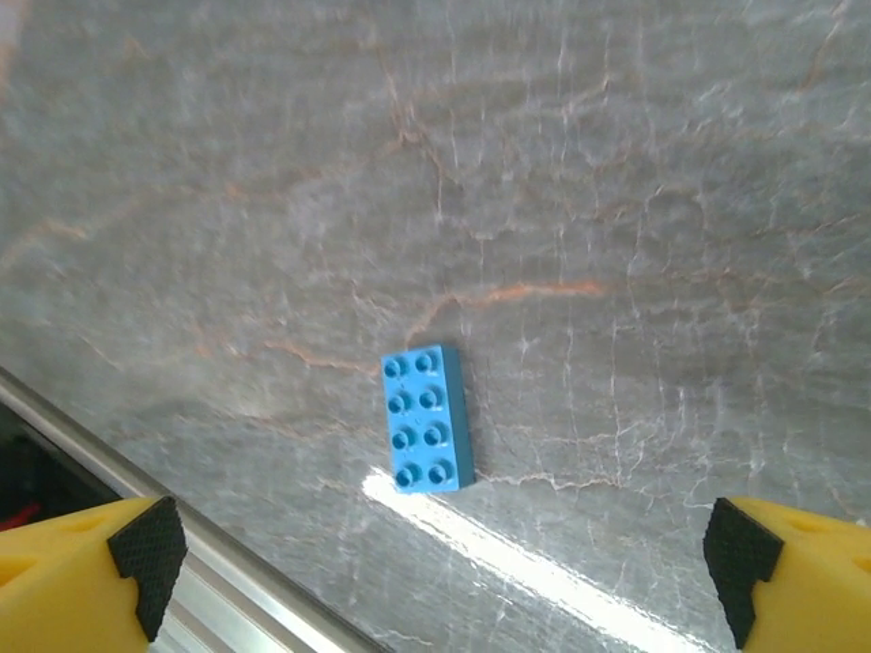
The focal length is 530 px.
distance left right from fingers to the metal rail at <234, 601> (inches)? left 4.5 inches
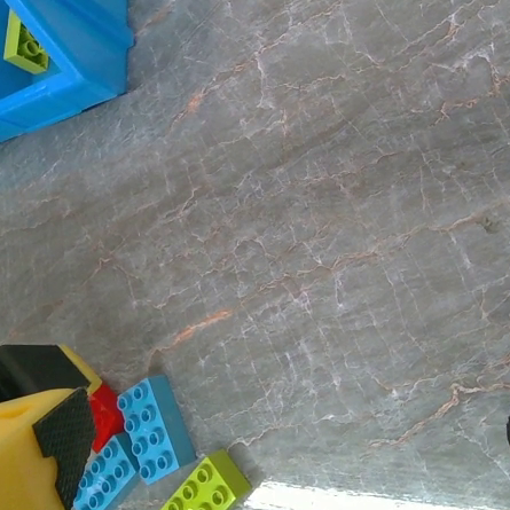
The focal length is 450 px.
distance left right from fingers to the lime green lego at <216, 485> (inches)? left 2.0 inches
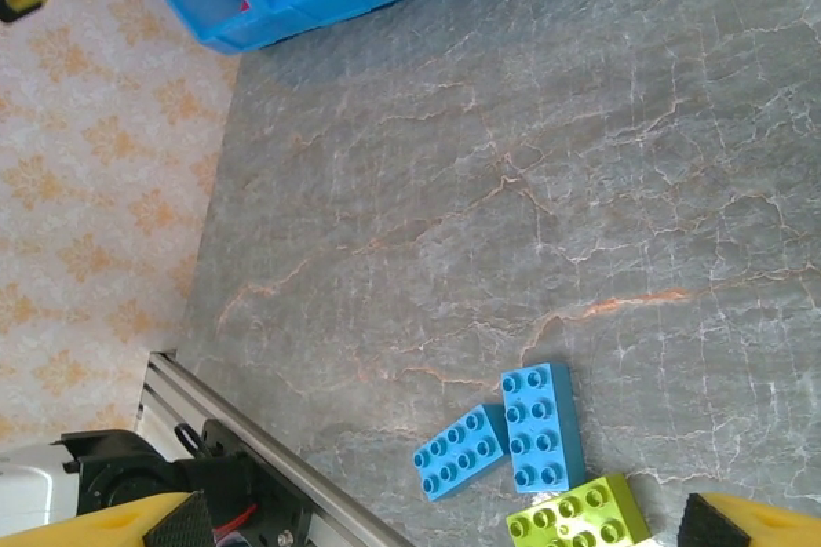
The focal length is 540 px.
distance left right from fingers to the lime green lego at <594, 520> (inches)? right 2.8 inches
